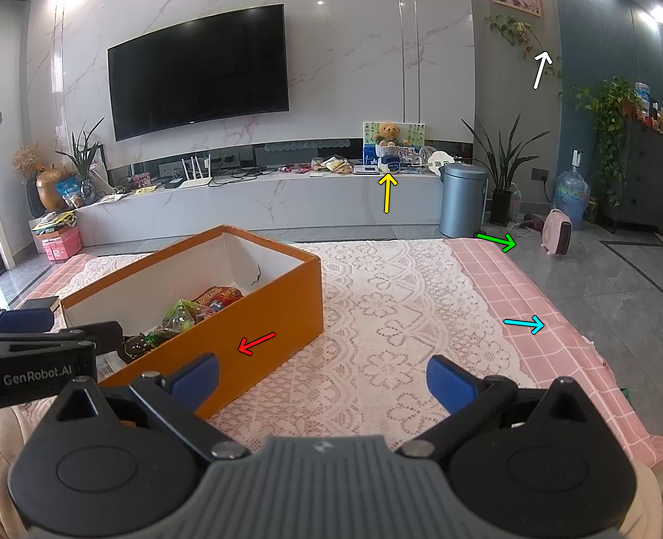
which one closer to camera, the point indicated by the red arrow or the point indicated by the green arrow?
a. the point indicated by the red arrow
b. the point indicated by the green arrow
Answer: a.
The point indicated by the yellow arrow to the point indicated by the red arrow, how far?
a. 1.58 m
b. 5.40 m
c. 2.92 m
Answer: a.
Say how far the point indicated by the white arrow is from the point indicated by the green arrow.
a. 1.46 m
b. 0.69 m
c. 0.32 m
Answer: a.
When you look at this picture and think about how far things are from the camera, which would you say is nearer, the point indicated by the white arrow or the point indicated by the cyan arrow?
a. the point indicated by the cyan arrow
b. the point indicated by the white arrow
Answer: a.
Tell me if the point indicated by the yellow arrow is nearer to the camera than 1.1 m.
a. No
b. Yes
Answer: a.
